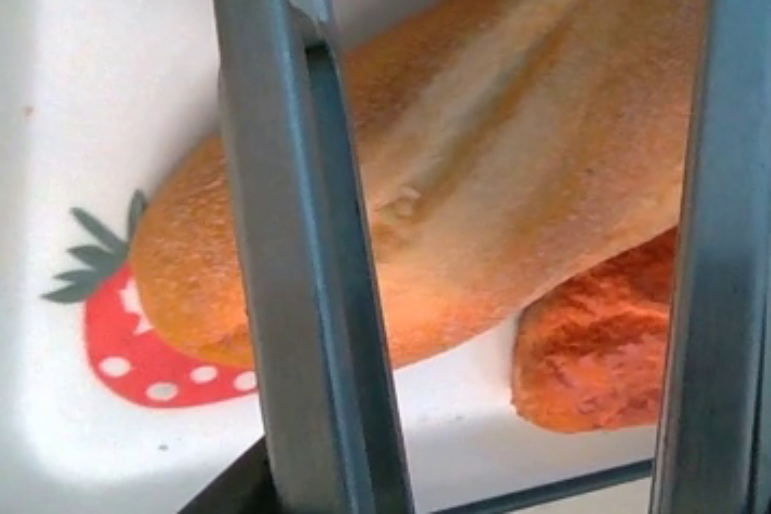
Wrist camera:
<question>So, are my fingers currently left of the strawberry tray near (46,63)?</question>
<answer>No.</answer>
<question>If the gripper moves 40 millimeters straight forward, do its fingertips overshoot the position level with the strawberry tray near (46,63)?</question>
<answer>No.</answer>
